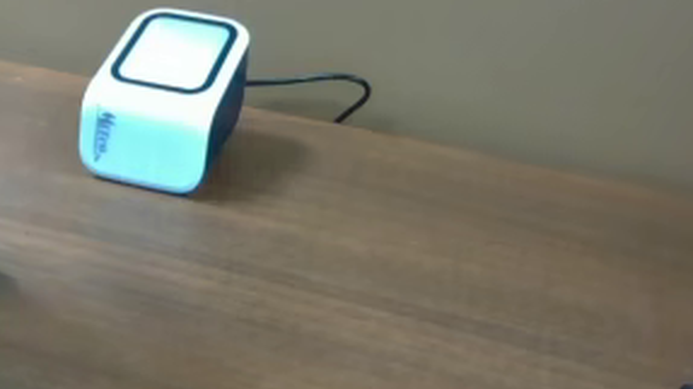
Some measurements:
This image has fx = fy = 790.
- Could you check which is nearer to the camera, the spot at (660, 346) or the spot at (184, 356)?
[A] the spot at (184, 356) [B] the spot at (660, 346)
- A
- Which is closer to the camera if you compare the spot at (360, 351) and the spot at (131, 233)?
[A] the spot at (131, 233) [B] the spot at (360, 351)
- B
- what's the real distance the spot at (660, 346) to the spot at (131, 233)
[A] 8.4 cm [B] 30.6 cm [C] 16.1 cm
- B
